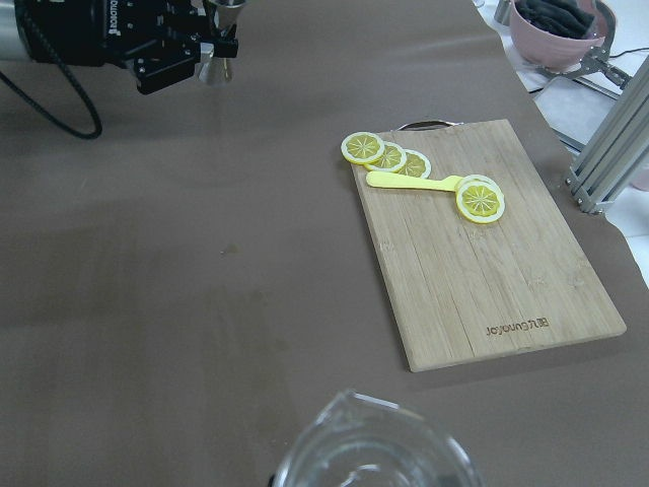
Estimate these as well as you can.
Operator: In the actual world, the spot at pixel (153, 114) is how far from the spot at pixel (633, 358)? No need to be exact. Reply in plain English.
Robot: As the crow flies, the spot at pixel (153, 114) to the spot at pixel (633, 358) is 0.67m.
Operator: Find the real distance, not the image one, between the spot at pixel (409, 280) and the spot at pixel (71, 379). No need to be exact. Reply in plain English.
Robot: Straight-line distance, the spot at pixel (409, 280) to the spot at pixel (71, 379): 0.36m.
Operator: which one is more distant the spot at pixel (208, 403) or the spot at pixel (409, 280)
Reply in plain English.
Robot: Comparing the spot at pixel (208, 403) with the spot at pixel (409, 280), the object at greater depth is the spot at pixel (409, 280).
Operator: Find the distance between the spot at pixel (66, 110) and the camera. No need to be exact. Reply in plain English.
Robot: Measured from the camera, the spot at pixel (66, 110) is 0.67m away.
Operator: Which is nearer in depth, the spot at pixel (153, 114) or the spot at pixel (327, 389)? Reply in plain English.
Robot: In this photo, of the spot at pixel (153, 114) and the spot at pixel (327, 389), the one closer to the camera is the spot at pixel (327, 389).
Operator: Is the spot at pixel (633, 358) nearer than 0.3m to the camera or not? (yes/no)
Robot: no
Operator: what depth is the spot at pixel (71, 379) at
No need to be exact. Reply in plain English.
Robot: The estimated depth of the spot at pixel (71, 379) from the camera is 0.46m.
